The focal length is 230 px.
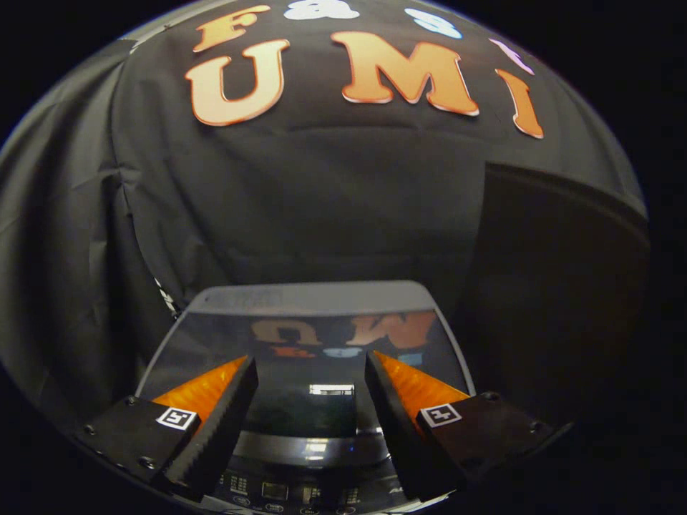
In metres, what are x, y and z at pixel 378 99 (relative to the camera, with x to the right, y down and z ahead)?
(0.105, -0.453, 0.452)

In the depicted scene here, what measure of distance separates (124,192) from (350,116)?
68.5 centimetres

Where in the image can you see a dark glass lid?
(306,411)

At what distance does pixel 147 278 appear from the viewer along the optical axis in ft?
1.847

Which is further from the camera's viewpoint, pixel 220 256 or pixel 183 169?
pixel 220 256

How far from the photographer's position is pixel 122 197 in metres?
0.435

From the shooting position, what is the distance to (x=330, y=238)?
0.630 m

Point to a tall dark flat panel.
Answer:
(557, 285)

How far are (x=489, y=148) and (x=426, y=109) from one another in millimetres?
221

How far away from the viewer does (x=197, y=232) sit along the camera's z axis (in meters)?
0.634

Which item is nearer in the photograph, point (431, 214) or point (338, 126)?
point (338, 126)

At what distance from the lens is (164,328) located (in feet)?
2.065

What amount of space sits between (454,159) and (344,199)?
329 mm

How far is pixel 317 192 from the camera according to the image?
573mm

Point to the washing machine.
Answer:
[306, 299]

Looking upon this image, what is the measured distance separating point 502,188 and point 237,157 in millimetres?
598

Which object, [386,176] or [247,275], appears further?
[247,275]

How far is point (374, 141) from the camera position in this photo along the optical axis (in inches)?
20.18

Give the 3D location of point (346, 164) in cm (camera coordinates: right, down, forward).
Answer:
(1.4, -26.3, 54.0)

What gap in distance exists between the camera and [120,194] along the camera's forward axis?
0.428 metres
